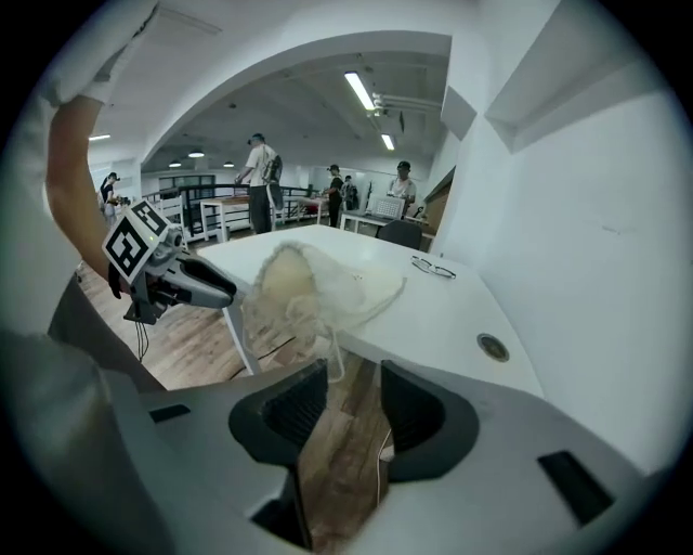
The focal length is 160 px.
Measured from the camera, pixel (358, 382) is 0.92 metres away.
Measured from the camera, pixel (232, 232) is 3.10 metres away.
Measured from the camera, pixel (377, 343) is 0.21 metres away.
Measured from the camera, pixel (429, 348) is 0.21 metres away.
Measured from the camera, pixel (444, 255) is 0.73 metres away.
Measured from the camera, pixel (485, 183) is 0.53 metres away.
